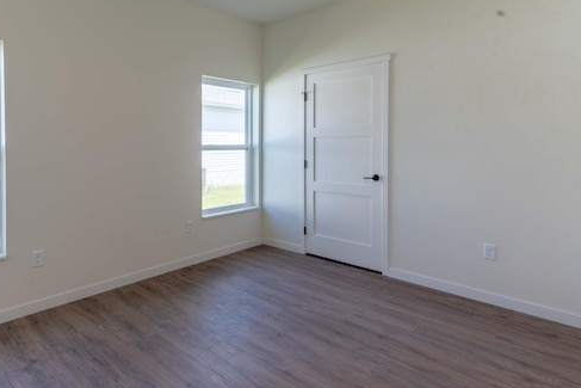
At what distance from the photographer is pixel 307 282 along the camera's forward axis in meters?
3.63

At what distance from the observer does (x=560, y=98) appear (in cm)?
288

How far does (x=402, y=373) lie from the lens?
7.36ft

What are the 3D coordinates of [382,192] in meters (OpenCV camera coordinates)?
(0.90, -0.01, 3.82)

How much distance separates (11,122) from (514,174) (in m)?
3.87

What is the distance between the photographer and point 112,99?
3.17 metres

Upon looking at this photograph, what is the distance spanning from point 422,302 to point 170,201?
254cm

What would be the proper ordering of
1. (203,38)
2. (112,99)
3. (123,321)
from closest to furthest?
(123,321)
(112,99)
(203,38)

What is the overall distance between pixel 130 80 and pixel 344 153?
2279 mm

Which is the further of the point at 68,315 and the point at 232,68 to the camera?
the point at 232,68

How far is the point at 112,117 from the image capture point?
318cm

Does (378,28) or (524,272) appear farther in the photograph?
(378,28)

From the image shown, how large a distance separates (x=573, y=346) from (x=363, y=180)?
6.76ft

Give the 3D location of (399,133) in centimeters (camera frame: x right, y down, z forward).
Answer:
(103, -59, 367)

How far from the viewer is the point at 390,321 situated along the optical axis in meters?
2.88

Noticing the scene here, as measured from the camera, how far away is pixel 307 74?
4.26 meters

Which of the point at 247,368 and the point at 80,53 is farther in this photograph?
the point at 80,53

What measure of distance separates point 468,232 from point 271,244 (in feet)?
7.63

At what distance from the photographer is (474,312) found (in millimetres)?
3099

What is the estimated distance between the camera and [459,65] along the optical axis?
10.8 feet

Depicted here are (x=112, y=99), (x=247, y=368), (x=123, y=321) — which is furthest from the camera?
(x=112, y=99)

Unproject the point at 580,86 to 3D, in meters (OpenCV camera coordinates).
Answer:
(2.03, -0.76, 2.81)

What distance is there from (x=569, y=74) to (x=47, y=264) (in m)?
4.20
